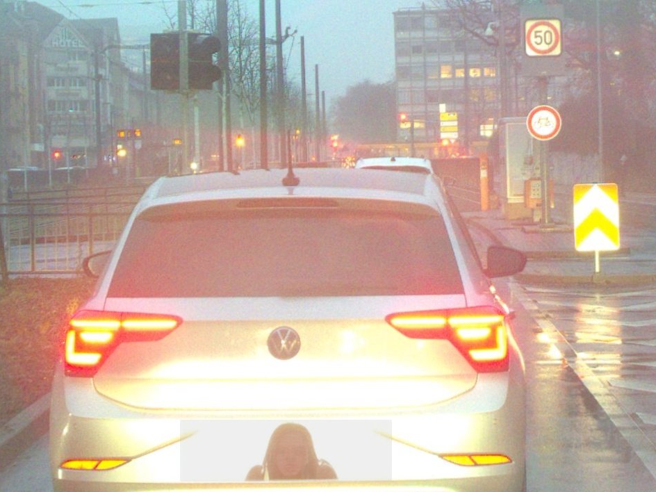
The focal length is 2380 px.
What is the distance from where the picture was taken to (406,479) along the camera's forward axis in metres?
7.86

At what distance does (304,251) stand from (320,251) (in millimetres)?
59

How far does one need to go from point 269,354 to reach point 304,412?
219 millimetres

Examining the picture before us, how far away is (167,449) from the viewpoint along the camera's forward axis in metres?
7.84

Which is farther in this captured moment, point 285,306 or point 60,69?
point 285,306

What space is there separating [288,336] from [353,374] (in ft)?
0.82

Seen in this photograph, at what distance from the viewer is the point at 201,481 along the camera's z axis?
7866 mm

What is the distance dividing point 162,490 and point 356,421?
26.6 inches

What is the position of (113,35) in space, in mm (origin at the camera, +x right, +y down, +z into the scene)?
(-672, -656, 7493)

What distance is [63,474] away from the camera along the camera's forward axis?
7.92 m

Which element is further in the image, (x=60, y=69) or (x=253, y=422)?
(x=253, y=422)

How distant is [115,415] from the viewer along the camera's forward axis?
7908 millimetres

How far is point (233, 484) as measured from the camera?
25.8 feet

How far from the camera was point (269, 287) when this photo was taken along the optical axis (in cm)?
793

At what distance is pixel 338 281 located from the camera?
7.93 meters

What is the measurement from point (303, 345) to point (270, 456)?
1.23 ft

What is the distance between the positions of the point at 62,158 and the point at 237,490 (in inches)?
48.0

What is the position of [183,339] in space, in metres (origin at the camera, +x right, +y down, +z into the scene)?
(-0.48, 0.31, 7.91)

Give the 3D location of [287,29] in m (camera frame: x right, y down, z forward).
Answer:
(-0.13, -0.70, 7.81)

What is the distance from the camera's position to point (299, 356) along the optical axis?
25.9 ft
